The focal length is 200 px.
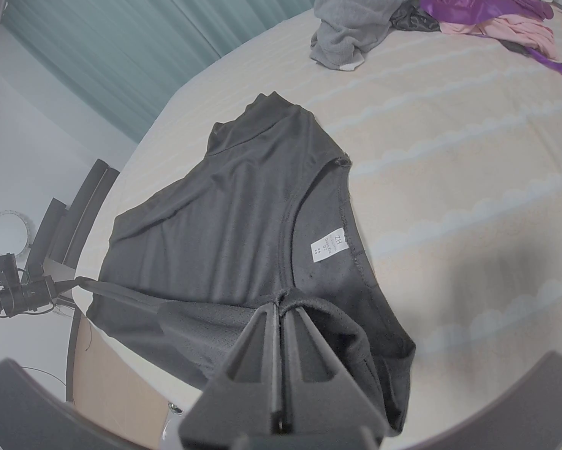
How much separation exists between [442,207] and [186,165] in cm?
42.6

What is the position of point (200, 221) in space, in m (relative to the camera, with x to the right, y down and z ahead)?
(-0.113, -0.003, 0.261)

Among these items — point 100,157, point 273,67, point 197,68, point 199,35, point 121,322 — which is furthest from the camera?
point 100,157

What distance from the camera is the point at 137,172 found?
58.7 cm

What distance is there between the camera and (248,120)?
29.2 centimetres

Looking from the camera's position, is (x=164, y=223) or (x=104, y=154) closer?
(x=164, y=223)

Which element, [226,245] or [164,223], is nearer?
[226,245]

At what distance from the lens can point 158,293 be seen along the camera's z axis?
9.61 inches

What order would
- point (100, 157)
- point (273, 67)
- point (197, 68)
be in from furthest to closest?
point (100, 157), point (197, 68), point (273, 67)

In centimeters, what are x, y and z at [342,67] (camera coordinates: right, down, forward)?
(10.5, -25.6, 25.5)

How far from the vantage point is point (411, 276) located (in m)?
0.126

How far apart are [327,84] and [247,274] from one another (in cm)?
30.0

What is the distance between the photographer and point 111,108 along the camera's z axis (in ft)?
4.913

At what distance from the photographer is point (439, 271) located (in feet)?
0.384

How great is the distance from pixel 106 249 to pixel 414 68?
803 mm

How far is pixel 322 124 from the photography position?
0.231m

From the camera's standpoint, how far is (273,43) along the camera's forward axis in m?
0.542

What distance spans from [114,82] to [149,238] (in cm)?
213.1

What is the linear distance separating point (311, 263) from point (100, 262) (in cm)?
62.2

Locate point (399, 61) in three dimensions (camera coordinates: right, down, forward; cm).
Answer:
(18.6, -24.6, 21.3)

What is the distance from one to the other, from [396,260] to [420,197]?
0.057 m

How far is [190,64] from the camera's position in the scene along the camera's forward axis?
1.185m

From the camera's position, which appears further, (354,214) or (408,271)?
(354,214)
